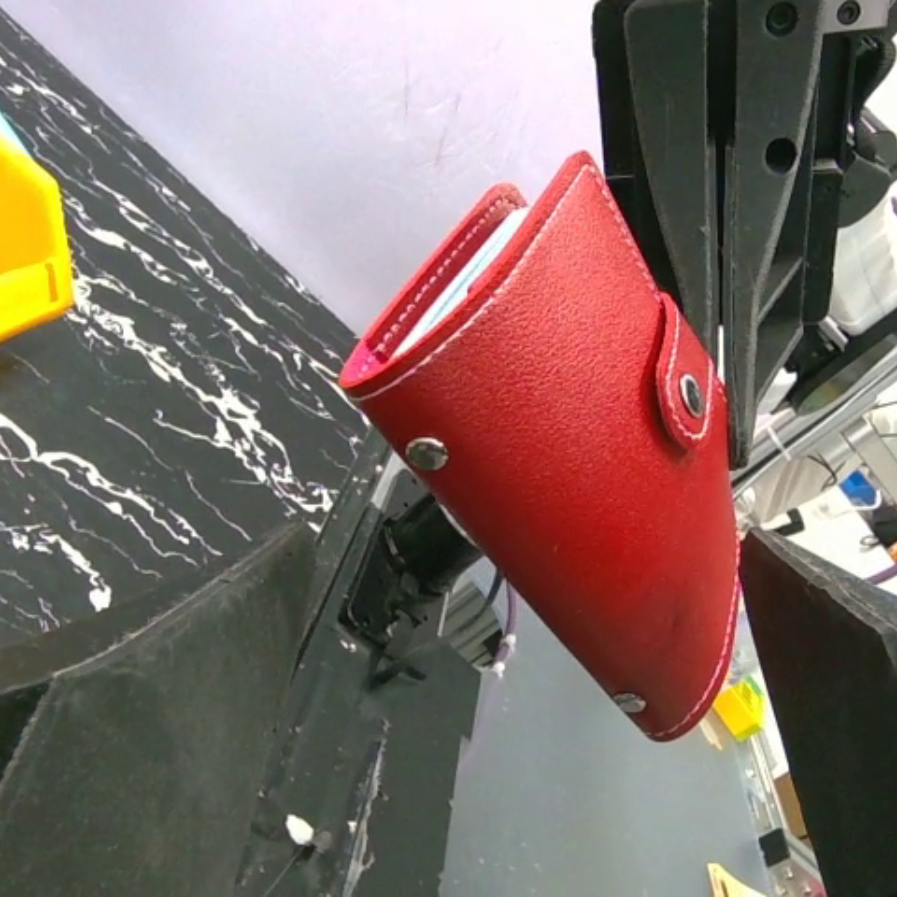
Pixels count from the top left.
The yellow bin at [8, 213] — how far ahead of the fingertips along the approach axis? Counting only the direction the gripper points, the yellow bin at [8, 213] is ahead of the jaw tips by 0.246 m.
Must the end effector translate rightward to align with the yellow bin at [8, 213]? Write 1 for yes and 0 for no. 0
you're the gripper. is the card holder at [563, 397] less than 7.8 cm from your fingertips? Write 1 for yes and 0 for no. 1
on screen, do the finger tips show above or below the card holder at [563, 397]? The finger tips appear below the card holder at [563, 397] in the picture.
